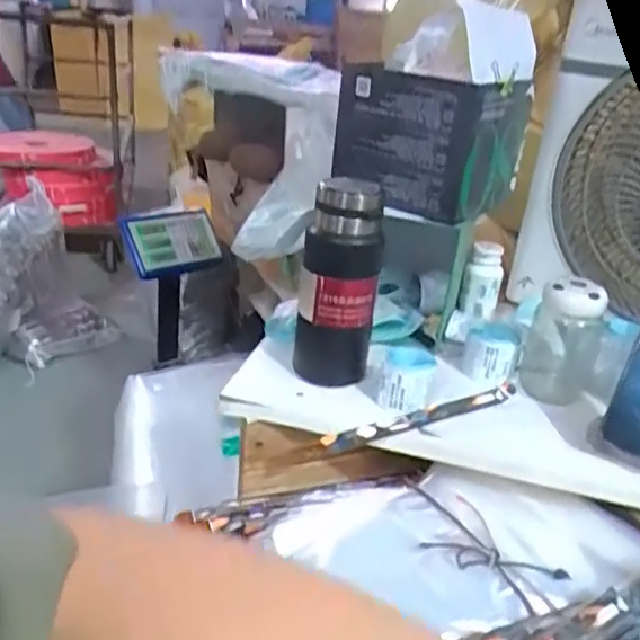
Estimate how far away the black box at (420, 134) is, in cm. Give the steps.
Endpoints: (334, 143), (523, 143)
Physical size ~ 22.6 cm
Size in the image = 523 - 334 = 189 px
Focal length ~ 670 px
Depth = focal length * physical size / size in the image = 670 * 22.6 / 189 = 80.1 cm
